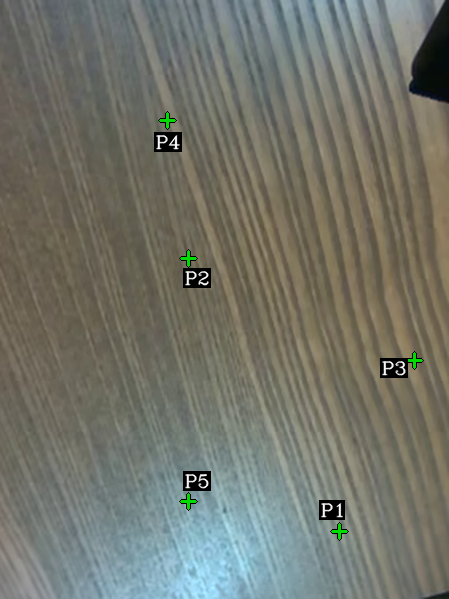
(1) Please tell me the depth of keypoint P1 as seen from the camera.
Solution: 24.9cm.
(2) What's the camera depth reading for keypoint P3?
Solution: 24.7cm.
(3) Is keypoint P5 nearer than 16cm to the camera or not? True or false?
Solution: False.
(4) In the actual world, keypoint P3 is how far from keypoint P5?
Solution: 12.7cm.
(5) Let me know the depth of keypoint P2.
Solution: 22.6cm.
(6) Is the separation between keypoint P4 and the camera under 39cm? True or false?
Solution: True.
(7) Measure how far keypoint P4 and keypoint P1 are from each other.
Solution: 20.9cm.
